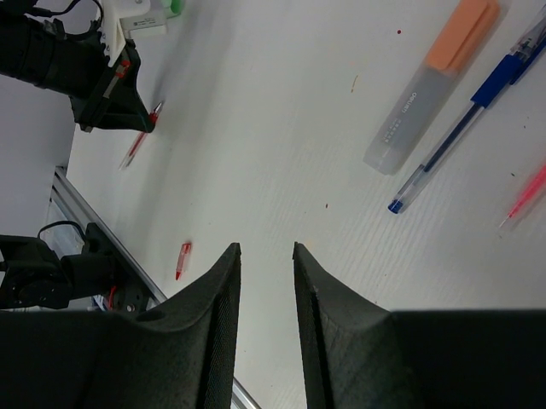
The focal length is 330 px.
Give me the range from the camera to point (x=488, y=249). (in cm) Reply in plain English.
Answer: It's about 20.1 centimetres away.
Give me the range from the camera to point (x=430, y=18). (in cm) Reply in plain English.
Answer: It's about 22.2 centimetres away.
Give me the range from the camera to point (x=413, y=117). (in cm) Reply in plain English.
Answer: It's about 22.4 centimetres away.
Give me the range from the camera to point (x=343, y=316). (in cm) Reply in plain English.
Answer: It's about 7.4 centimetres away.
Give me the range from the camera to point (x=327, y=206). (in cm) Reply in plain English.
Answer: It's about 27.2 centimetres away.
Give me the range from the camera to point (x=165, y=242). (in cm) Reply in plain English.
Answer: It's about 42.2 centimetres away.
